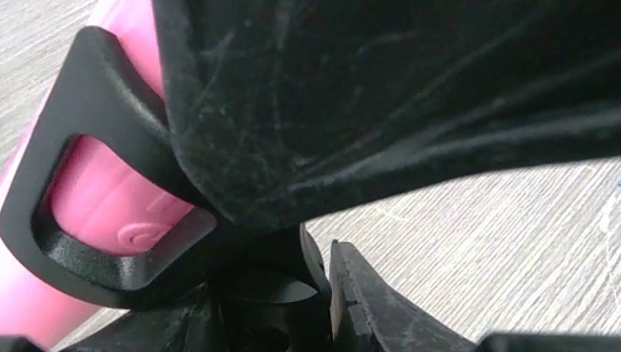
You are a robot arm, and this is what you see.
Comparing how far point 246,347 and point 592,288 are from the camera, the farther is point 592,288.
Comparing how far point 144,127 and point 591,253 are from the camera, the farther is point 591,253.
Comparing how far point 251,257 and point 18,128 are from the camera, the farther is point 18,128.
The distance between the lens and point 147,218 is 7.9 centimetres.
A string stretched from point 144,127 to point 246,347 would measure 6.1 centimetres.
